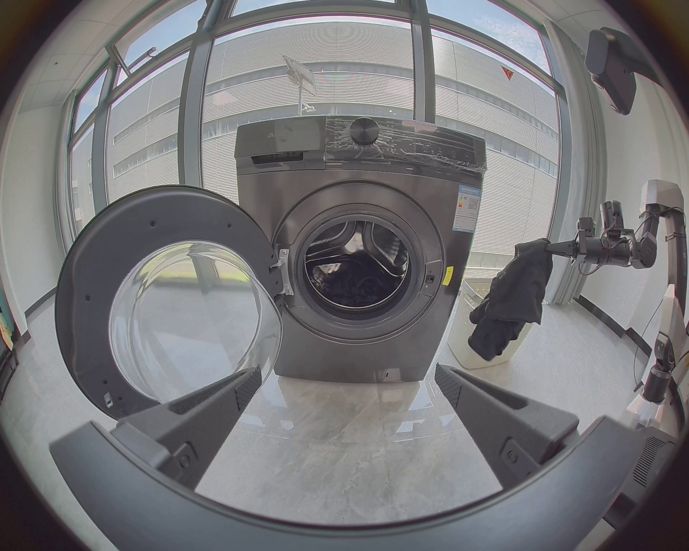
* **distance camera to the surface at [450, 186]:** 36.1 cm.
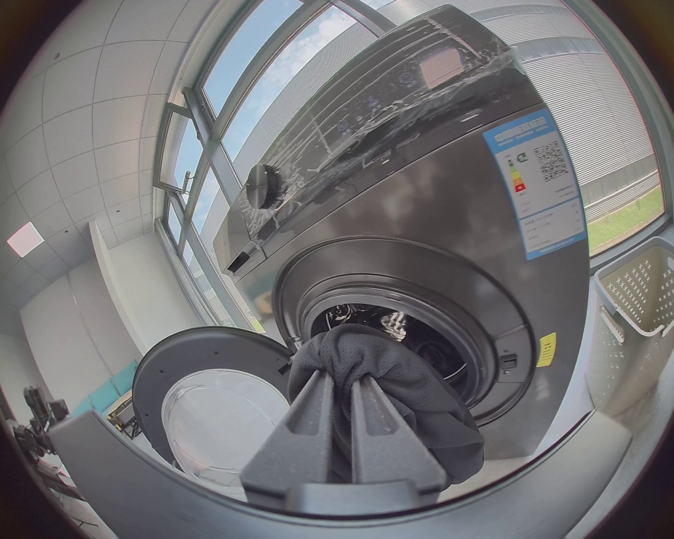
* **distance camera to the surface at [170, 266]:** 282.9 cm.
